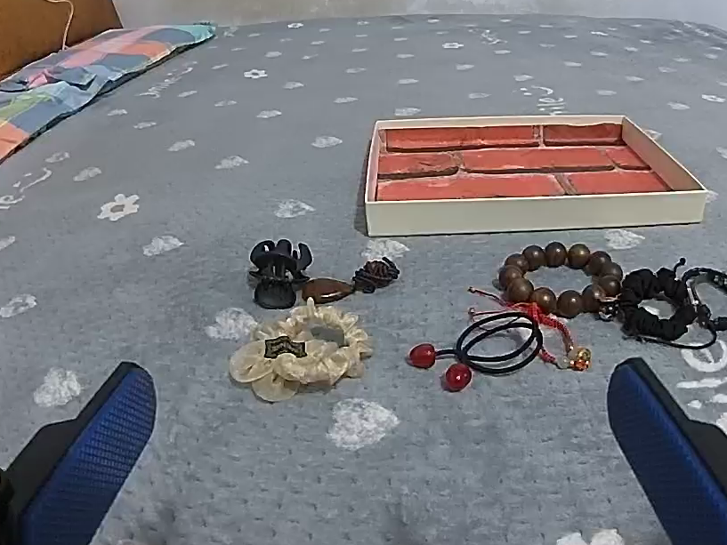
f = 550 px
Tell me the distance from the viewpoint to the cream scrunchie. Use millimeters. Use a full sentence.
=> In this image, the depth of the cream scrunchie is roughly 305 millimetres.
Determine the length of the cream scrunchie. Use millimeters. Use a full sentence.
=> Based on the photo, the length of the cream scrunchie is estimated at 87 millimetres.
